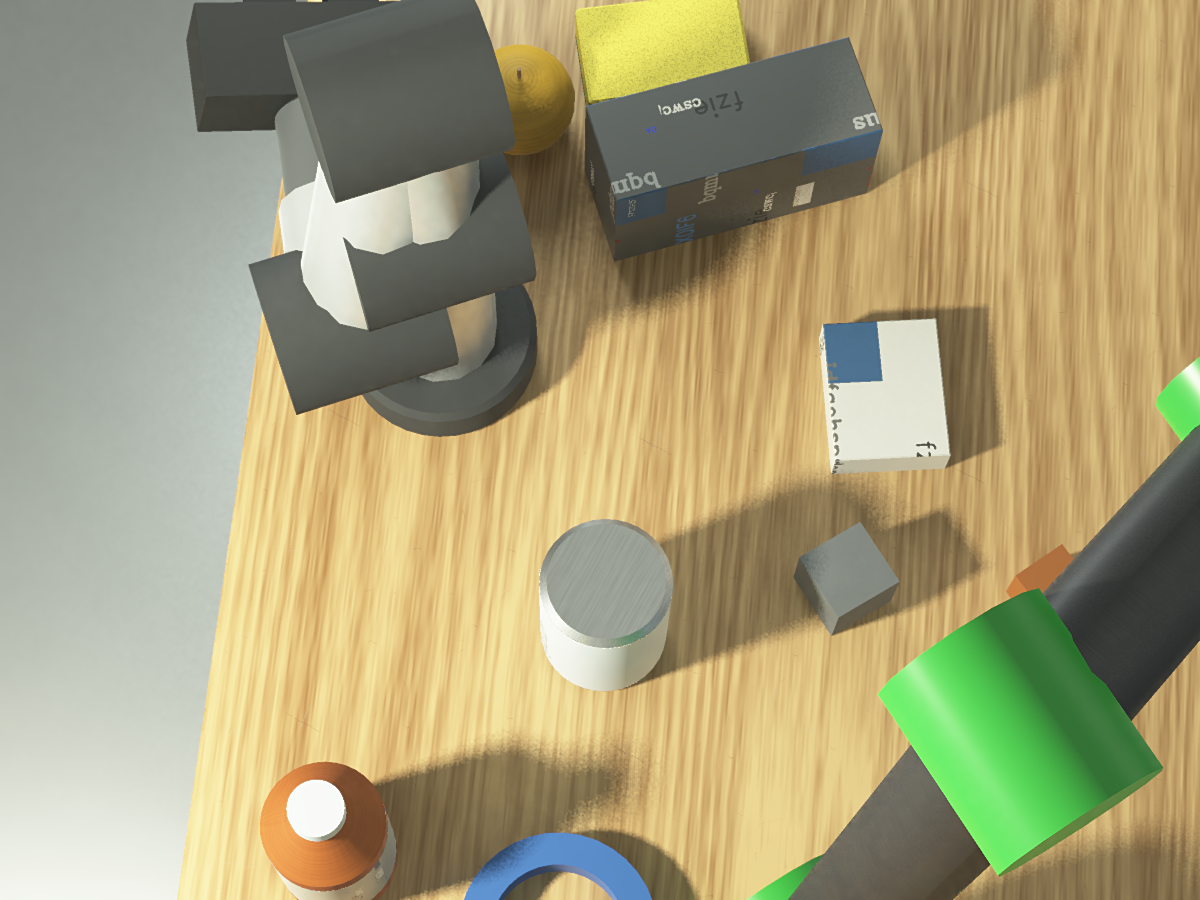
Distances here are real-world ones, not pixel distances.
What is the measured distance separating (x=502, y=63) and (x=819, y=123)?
0.20 metres

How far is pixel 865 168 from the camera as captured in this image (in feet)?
5.16

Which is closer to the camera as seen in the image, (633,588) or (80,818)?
(633,588)

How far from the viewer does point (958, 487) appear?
5.088ft

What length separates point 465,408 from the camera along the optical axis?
5.007 feet

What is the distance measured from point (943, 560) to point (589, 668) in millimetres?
233

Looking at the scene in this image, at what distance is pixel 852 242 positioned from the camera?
160.2 cm

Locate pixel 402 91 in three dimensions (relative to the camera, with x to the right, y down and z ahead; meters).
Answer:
(-0.097, -0.177, 1.268)

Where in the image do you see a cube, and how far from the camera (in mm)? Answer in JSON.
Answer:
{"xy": [845, 578], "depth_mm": 1488}

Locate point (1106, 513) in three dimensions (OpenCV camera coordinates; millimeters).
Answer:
(305, 38, 1547)

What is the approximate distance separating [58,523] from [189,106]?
1.402 ft

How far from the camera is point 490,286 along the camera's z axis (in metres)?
1.39

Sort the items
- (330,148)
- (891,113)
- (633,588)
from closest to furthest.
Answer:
(330,148), (633,588), (891,113)

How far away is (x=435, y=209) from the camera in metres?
1.34

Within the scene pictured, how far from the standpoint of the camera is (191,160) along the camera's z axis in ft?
7.98

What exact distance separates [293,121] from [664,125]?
22.2 centimetres

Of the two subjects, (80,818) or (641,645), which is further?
(80,818)

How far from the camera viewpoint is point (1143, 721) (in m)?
1.51
